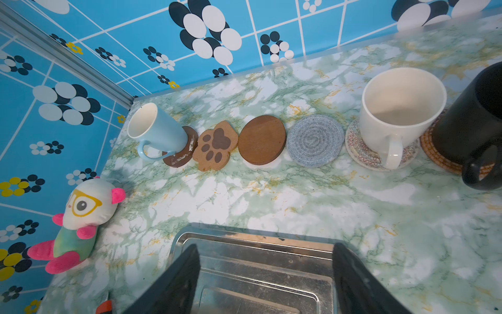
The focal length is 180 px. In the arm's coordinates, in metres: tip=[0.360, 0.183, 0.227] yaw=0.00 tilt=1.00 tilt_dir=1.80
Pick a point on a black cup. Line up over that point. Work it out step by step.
Black cup: at (468, 130)
Going straight down, the gripper lands at: (307, 254)
Offset right in the image ~ 0.211 m
Offset up in the image ~ 0.123 m
Image right, in the arm's axes = (cos(yaw), sin(yaw)) = (cos(0.00), sin(0.00)) = (1.000, 0.000)
Image up, in the arm's axes = (-sin(yaw), cos(yaw)) = (0.000, 1.000)
Move = offset right * image right + offset up * image up = 0.211 * (1.000, 0.000) + 0.123 * (0.000, 1.000) = (0.211, 0.123) m
Target = tip + move = (0.360, 0.183) + (0.211, 0.123) = (0.571, 0.306) m
Distance to move = sqrt(0.211**2 + 0.123**2) = 0.244 m
Lined up before moving (within 0.02 m)? 0.244 >= 0.02, so no
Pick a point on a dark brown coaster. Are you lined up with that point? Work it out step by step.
Dark brown coaster: at (262, 136)
Going straight down, the gripper lands at: (307, 254)
Offset right in the image ~ -0.069 m
Offset up in the image ~ 0.210 m
Image right, in the arm's axes = (cos(yaw), sin(yaw)) = (cos(0.00), sin(0.00)) = (1.000, 0.000)
Image up, in the arm's axes = (-sin(yaw), cos(yaw)) = (0.000, 1.000)
Move = offset right * image right + offset up * image up = -0.069 * (1.000, 0.000) + 0.210 * (0.000, 1.000) = (-0.069, 0.210) m
Target = tip + move = (0.360, 0.183) + (-0.069, 0.210) = (0.291, 0.393) m
Distance to move = sqrt((-0.069)**2 + 0.210**2) = 0.221 m
Lined up (within 0.02 m)? 0.221 >= 0.02, so no
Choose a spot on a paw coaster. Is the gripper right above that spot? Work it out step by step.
Paw coaster: at (218, 141)
Going straight down, the gripper lands at: (307, 254)
Offset right in the image ~ -0.185 m
Offset up in the image ~ 0.226 m
Image right, in the arm's axes = (cos(yaw), sin(yaw)) = (cos(0.00), sin(0.00)) = (1.000, 0.000)
Image up, in the arm's axes = (-sin(yaw), cos(yaw)) = (0.000, 1.000)
Move = offset right * image right + offset up * image up = -0.185 * (1.000, 0.000) + 0.226 * (0.000, 1.000) = (-0.185, 0.226) m
Target = tip + move = (0.360, 0.183) + (-0.185, 0.226) = (0.175, 0.409) m
Distance to move = sqrt((-0.185)**2 + 0.226**2) = 0.292 m
Lined up (within 0.02 m)? 0.292 >= 0.02, so no
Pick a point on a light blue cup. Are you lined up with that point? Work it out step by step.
Light blue cup: at (157, 131)
Going straight down, the gripper lands at: (307, 254)
Offset right in the image ~ -0.280 m
Offset up in the image ~ 0.215 m
Image right, in the arm's axes = (cos(yaw), sin(yaw)) = (cos(0.00), sin(0.00)) = (1.000, 0.000)
Image up, in the arm's axes = (-sin(yaw), cos(yaw)) = (0.000, 1.000)
Move = offset right * image right + offset up * image up = -0.280 * (1.000, 0.000) + 0.215 * (0.000, 1.000) = (-0.280, 0.215) m
Target = tip + move = (0.360, 0.183) + (-0.280, 0.215) = (0.080, 0.398) m
Distance to move = sqrt((-0.280)**2 + 0.215**2) = 0.353 m
Lined up (within 0.02 m)? 0.353 >= 0.02, so no
